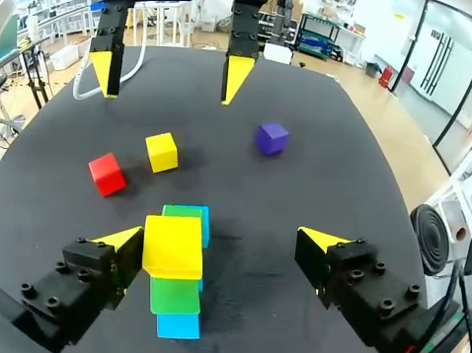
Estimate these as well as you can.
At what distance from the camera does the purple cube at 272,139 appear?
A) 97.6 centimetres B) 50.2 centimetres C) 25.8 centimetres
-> C
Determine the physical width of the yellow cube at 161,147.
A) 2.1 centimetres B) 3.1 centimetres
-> B
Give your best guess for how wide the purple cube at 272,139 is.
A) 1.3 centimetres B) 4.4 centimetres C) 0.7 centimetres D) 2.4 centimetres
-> B
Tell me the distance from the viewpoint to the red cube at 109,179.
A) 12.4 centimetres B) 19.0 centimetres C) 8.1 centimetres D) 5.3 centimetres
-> B
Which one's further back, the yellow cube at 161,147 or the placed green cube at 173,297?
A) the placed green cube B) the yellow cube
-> B
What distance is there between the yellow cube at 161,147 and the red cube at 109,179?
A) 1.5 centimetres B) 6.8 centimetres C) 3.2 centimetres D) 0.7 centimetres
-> B
